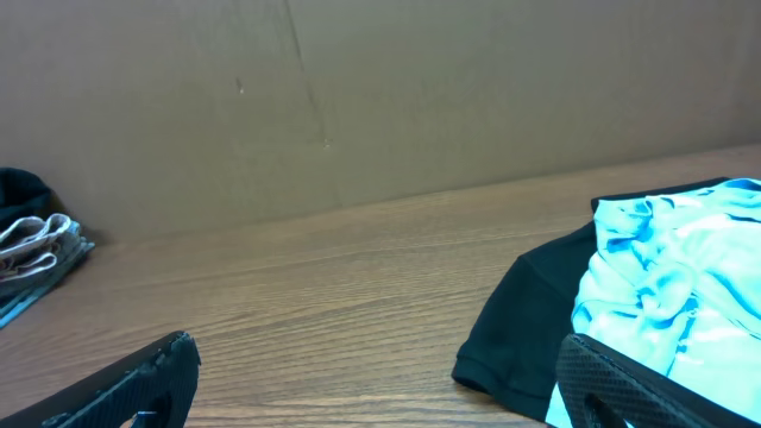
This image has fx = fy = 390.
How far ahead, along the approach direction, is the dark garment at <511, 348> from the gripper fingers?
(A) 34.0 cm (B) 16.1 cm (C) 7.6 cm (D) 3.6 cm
B
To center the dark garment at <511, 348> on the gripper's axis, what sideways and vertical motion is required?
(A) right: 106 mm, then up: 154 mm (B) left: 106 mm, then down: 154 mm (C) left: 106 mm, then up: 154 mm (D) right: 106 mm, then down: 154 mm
D
